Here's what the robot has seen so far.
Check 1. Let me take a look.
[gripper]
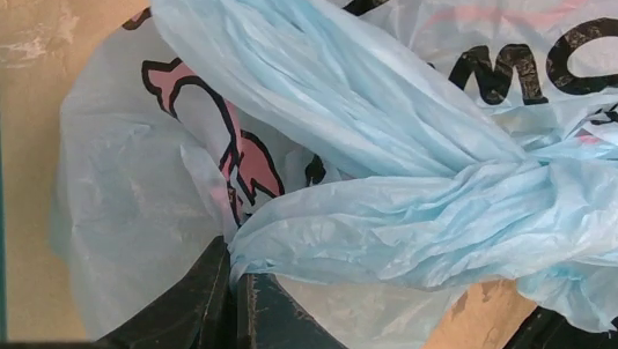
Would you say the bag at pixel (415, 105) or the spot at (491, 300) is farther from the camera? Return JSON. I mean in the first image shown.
{"result": "spot at (491, 300)"}
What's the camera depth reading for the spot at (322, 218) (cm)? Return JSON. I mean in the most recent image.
{"result_cm": 11.4}
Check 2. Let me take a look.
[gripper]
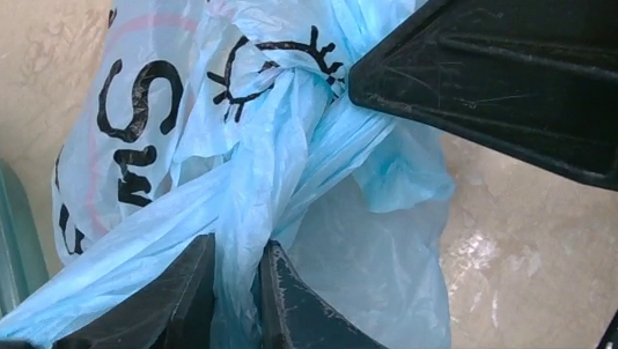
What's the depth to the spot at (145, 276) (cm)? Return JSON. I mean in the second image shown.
{"result_cm": 13.5}
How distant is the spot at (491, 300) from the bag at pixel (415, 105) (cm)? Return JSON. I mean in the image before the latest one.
{"result_cm": 28.5}
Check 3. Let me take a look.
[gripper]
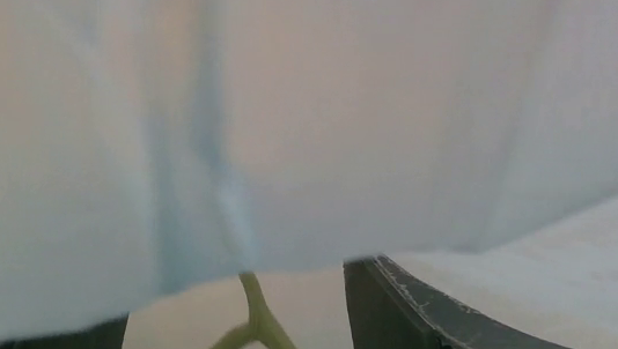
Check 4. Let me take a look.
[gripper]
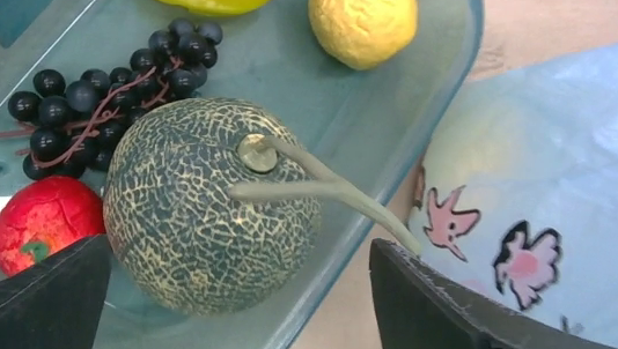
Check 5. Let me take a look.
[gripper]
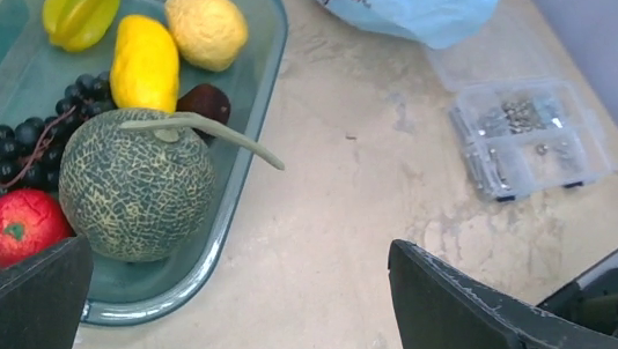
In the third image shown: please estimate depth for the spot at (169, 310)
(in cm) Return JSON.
{"result_cm": 25.8}
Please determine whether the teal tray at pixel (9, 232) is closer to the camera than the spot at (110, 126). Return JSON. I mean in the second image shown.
{"result": false}
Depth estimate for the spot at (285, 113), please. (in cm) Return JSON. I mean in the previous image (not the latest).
{"result_cm": 37.3}
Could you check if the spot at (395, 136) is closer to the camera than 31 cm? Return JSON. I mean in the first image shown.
{"result": true}
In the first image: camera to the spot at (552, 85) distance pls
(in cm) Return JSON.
{"result_cm": 13.8}
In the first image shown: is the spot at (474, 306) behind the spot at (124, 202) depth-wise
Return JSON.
{"result": true}
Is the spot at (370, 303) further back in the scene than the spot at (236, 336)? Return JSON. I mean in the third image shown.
{"result": false}
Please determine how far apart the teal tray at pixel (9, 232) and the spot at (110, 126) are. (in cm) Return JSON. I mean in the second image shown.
{"result_cm": 12.1}
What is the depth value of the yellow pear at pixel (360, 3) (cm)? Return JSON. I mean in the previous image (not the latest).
{"result_cm": 33.1}
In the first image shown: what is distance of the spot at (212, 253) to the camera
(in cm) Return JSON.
{"result_cm": 12.3}
